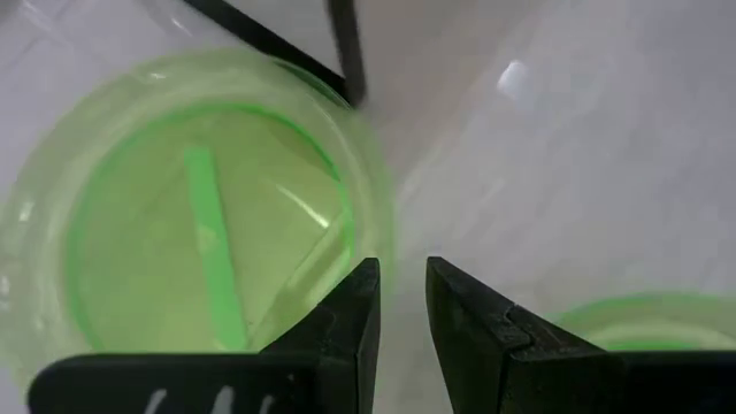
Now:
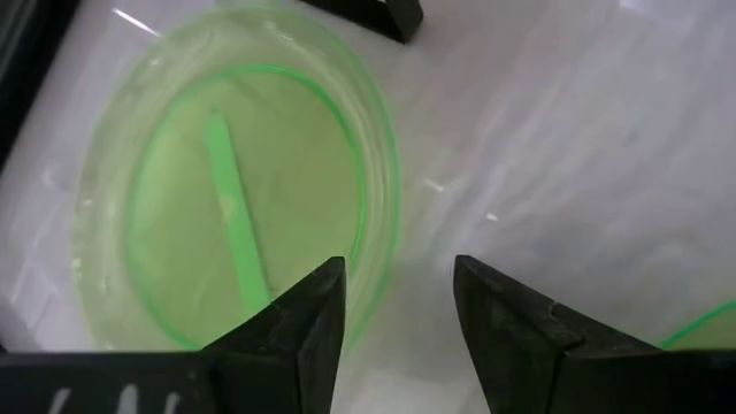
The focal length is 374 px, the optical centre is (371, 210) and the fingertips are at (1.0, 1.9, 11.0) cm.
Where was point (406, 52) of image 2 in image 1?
[353, 115]
